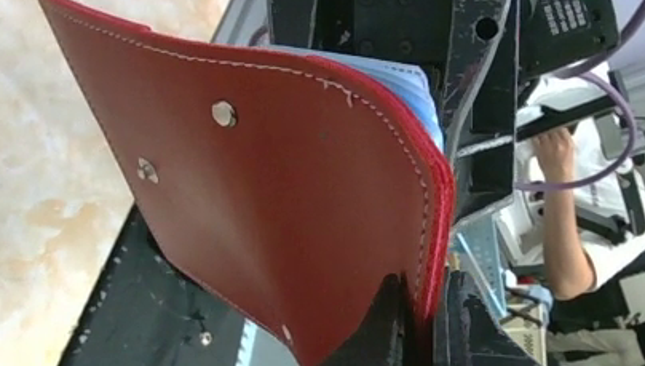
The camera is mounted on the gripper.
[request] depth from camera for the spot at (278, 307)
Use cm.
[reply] 18.8 centimeters.
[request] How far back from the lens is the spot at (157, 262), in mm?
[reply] 440 millimeters.
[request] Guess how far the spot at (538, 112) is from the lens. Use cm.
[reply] 60.1 centimeters.
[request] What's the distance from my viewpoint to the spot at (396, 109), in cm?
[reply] 12.2 centimeters.
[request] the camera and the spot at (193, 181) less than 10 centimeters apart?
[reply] No.
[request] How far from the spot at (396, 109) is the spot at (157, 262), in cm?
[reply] 34.3 centimeters.
